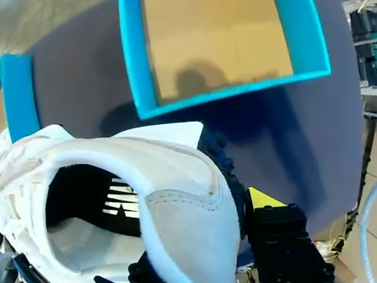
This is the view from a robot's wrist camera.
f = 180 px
The distance between the lens and the spot at pixel <289, 20> is 312 millimetres.
The distance between the lens and the spot at pixel <369, 125> is 1195 millimetres.
The distance between the lens and the spot at pixel <313, 102> is 404 millimetres.
The distance between the lens and the spot at pixel <326, 205> is 503 millimetres.
The distance between the lens and the spot at pixel <103, 111> is 414 millimetres.
